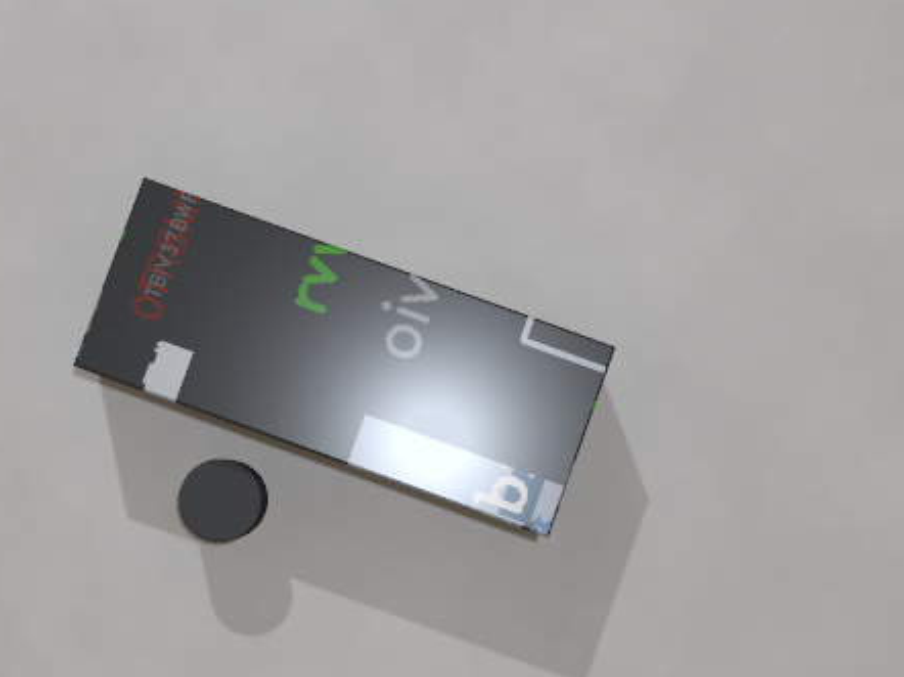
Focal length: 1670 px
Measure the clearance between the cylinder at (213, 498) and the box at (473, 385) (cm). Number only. 1.0
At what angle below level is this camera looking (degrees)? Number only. 84
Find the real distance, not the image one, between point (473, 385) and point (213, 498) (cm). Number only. 8.1
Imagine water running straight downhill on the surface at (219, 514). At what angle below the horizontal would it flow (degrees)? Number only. 0
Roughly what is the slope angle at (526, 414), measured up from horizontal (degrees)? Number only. 0
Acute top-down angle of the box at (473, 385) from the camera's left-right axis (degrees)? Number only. 20
